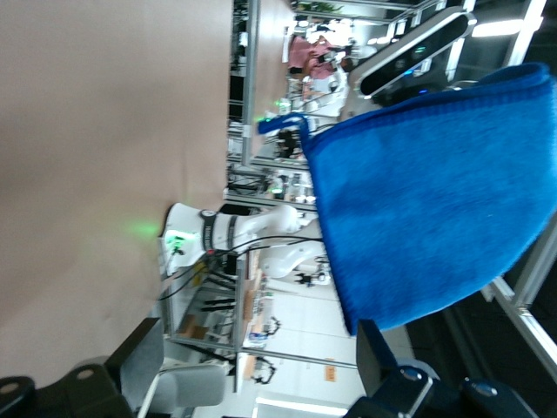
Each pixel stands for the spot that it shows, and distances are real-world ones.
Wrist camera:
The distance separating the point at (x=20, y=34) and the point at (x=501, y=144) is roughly 56.6 cm.
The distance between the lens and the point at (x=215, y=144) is 141.8 cm.
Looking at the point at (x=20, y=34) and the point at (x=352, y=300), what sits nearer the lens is the point at (x=352, y=300).
